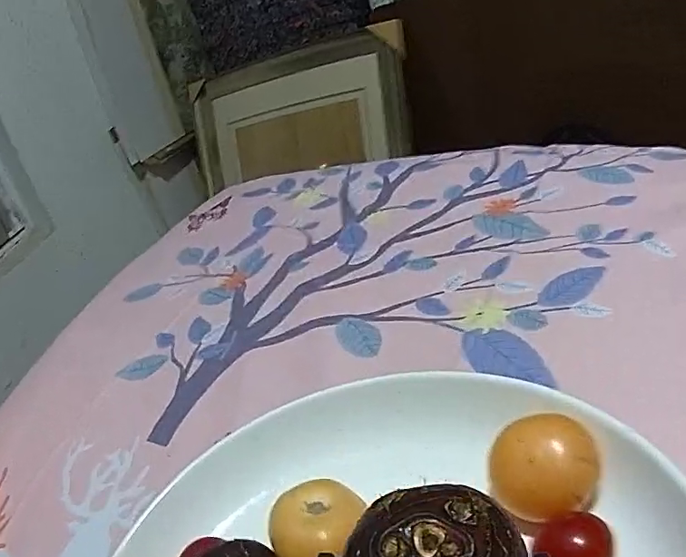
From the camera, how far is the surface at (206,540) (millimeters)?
Looks like 205 millimeters.
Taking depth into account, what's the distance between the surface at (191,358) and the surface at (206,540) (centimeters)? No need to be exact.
21 centimeters or so.
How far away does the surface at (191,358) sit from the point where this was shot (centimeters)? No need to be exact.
Estimated at 40 centimeters.
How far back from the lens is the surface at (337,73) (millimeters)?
1327 millimeters or so.
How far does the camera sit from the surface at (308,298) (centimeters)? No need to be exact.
Looks like 41 centimeters.
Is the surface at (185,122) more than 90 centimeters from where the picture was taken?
yes
